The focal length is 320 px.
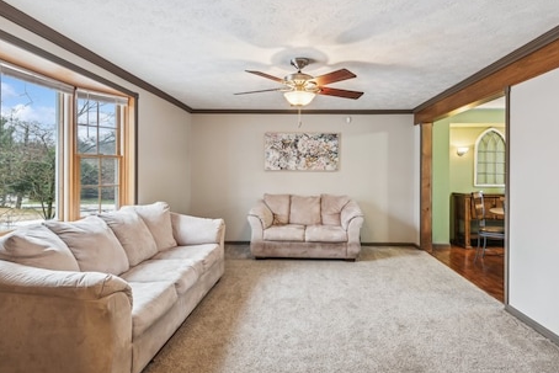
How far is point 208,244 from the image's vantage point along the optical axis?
386 cm

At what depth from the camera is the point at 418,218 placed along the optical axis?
555cm

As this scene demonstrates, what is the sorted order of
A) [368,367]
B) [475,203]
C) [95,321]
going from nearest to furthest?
[95,321]
[368,367]
[475,203]

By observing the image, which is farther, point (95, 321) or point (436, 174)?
point (436, 174)

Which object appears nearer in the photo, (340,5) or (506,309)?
(340,5)

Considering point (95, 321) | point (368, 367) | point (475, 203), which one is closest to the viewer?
point (95, 321)

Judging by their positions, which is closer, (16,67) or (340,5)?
(340,5)

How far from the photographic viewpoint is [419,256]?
496 cm

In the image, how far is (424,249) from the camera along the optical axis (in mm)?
5347

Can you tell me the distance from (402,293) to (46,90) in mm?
4120

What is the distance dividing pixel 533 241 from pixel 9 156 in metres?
4.51

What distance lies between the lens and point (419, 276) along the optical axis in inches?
161

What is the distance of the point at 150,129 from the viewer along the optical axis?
4.35 metres

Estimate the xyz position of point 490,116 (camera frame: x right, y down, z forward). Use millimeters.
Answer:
(3712, -1242, 5474)

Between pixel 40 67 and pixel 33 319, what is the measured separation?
6.93ft

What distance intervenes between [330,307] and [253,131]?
3.47 m

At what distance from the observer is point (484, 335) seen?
2.65 meters

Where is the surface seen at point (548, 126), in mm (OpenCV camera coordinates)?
(2151, -487, 2480)

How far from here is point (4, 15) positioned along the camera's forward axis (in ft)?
7.07

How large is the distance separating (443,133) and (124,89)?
16.2ft

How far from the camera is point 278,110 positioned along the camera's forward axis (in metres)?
5.59

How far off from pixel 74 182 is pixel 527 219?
14.2 feet

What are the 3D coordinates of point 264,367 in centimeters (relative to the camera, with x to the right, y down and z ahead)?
(-10, 121, 227)
